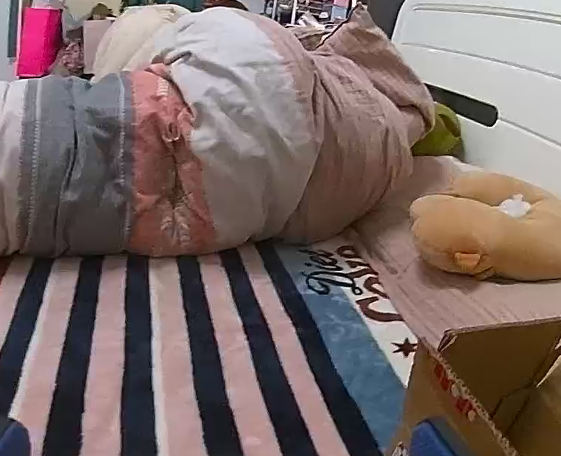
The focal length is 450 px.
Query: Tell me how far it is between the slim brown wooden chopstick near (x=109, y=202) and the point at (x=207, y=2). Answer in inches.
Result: I don't see a slim brown wooden chopstick.
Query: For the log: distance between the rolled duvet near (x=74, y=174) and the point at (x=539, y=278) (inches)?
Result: Close to 25.4 in.
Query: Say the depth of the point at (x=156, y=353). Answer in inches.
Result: The depth is 17.9 in.
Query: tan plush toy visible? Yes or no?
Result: yes
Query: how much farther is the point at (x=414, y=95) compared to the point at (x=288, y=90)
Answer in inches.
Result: About 6.4 in further away.
